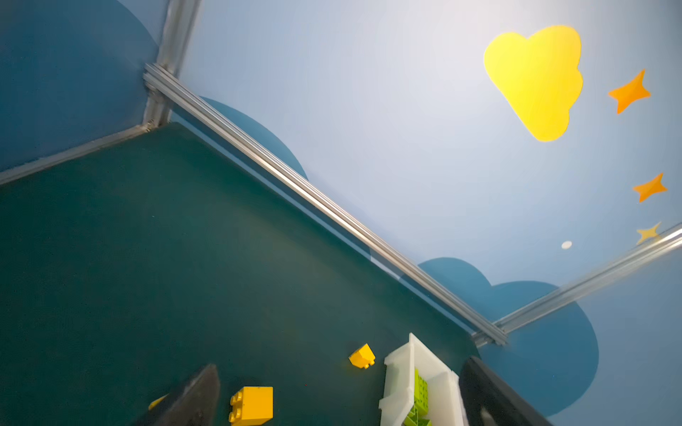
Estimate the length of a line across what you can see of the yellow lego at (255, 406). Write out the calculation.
Real size ≈ 4.6 cm
Edge pixels: (232, 406), (272, 406)
Apparent size = 272 - 232 = 40 px
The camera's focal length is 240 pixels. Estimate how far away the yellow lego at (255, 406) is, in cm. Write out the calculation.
Distance = focal length * real size / apparent size = 240 * 4.6 / 40 = 27.6 cm
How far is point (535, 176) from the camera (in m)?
0.559
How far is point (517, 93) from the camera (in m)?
0.474
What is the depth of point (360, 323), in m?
0.523
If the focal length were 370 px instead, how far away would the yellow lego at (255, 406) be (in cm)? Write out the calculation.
Distance = focal length * real size / apparent size = 370 * 4.6 / 40 = 42.5 cm
